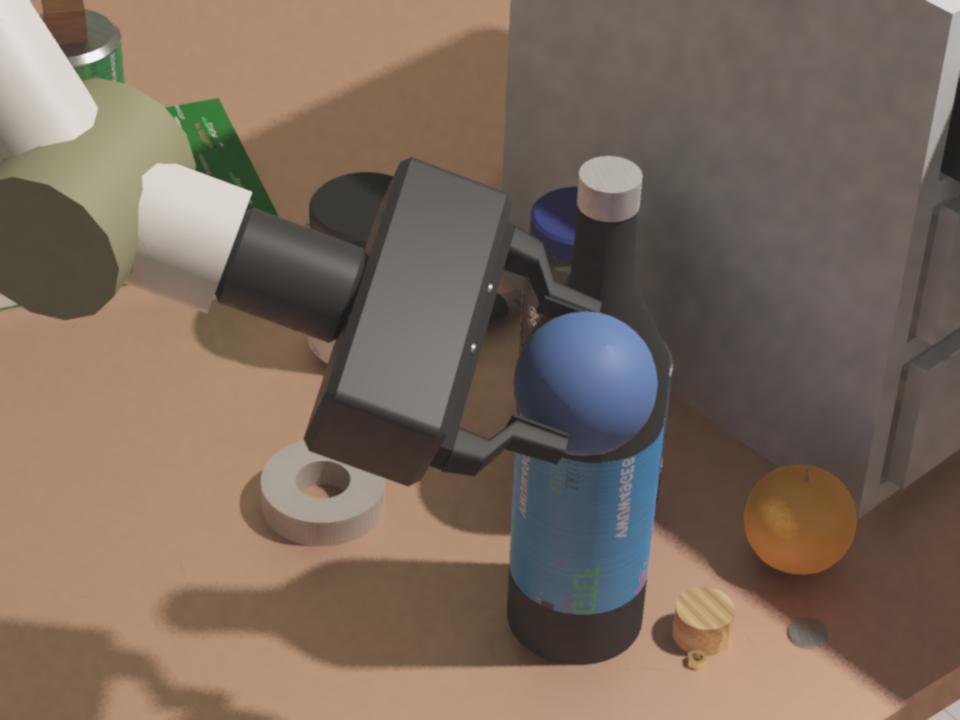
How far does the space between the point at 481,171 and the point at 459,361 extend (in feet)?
2.02

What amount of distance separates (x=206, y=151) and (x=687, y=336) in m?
0.38

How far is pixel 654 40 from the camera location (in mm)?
1307

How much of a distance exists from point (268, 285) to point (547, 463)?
22.0cm

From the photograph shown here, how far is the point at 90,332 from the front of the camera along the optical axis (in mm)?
1466

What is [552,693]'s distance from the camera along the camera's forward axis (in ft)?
4.09

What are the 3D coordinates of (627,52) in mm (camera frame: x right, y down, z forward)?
(85, -177, 1329)

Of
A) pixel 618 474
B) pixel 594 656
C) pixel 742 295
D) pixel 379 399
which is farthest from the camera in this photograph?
pixel 742 295

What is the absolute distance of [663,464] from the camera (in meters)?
1.39

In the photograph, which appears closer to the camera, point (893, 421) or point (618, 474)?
point (618, 474)

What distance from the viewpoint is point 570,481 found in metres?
1.18

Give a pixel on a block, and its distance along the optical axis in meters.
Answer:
[65,21], 1.441 meters

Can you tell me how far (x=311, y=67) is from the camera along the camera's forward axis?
1.71m

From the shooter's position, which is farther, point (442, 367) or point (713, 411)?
point (713, 411)

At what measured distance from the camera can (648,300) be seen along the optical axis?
4.640 feet

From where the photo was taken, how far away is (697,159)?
4.342 feet

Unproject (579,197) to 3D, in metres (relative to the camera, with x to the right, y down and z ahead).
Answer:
(0.047, -0.077, 1.100)

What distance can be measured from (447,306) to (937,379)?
1.298 ft
